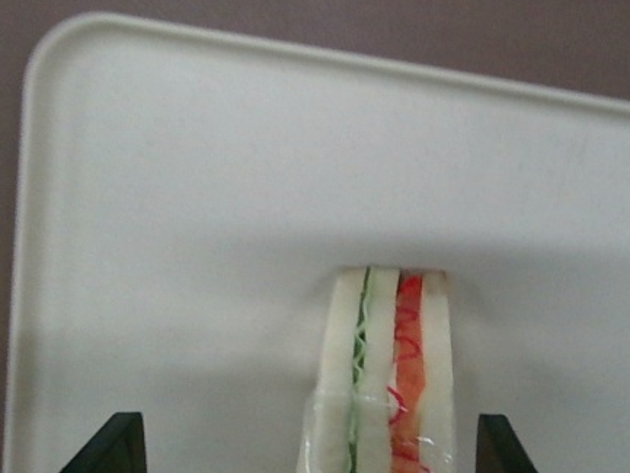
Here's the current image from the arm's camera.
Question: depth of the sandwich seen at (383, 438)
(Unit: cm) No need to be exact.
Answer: Approximately 18 cm

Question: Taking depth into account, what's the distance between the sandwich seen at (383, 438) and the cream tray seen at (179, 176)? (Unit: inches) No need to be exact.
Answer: Approximately 5 in

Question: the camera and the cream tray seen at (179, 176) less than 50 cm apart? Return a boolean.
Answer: True

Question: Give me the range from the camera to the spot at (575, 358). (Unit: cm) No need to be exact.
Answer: Approximately 25 cm

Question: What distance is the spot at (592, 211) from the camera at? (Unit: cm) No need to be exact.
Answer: Approximately 24 cm

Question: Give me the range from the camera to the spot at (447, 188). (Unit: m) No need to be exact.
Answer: Approximately 0.24 m

